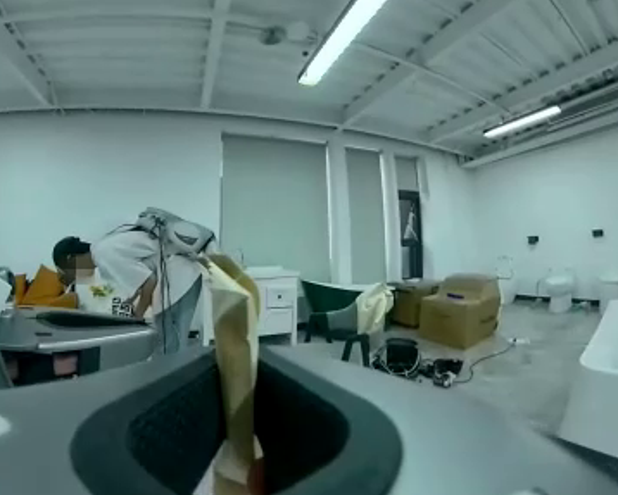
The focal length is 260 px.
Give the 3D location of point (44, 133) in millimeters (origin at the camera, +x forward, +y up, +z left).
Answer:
(1829, 1289, 2994)

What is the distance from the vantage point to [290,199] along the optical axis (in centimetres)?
341.9

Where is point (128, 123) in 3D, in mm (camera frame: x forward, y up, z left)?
(2321, 1445, 2043)

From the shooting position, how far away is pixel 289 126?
10.830 ft

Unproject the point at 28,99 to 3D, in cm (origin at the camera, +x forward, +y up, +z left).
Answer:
(154.8, 165.4, 306.9)

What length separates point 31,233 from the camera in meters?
1.870

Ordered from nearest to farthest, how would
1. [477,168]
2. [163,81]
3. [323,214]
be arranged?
[163,81], [323,214], [477,168]

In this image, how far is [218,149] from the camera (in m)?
2.852

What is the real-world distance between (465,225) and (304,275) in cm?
336.7

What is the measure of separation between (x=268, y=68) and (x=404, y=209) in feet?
10.288

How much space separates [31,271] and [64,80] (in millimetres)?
2237

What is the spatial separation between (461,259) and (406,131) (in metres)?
2.499

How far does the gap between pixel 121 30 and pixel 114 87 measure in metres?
0.950

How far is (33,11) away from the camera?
75.5cm

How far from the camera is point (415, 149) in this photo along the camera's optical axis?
4.337 metres

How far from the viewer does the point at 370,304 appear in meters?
1.561

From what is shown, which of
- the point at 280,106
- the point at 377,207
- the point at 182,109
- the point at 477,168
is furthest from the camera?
the point at 477,168

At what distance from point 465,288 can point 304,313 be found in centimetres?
190.5

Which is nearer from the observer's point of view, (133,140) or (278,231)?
(133,140)

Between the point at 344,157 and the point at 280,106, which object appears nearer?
the point at 280,106

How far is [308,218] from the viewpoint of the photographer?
11.643 feet

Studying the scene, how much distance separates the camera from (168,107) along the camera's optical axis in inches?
93.31
